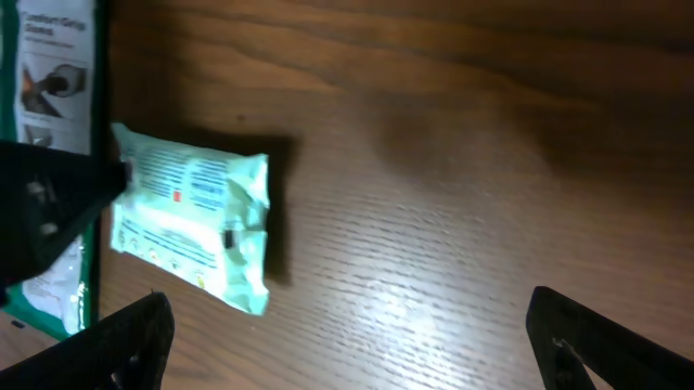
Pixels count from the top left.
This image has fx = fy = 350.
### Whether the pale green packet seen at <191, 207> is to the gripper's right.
no

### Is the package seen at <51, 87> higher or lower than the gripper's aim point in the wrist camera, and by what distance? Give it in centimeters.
up 4.0 centimetres

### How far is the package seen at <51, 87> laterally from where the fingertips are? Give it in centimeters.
left 19.3 centimetres

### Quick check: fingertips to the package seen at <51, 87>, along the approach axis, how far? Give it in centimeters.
16.4 centimetres

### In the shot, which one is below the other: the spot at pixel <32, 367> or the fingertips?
the spot at pixel <32, 367>

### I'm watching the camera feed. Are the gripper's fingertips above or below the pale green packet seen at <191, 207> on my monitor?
below

